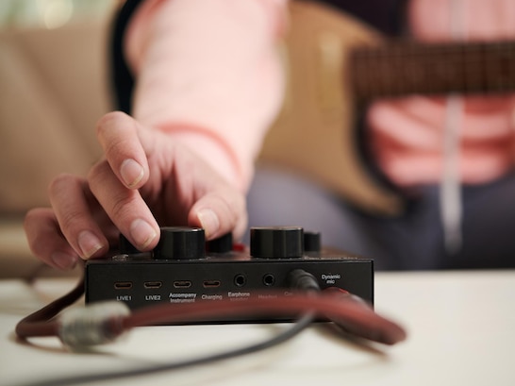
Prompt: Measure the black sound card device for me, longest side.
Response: About 127 mm

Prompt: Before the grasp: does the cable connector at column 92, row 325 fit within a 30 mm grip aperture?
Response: Yes

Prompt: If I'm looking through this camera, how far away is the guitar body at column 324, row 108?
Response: About 1005 mm

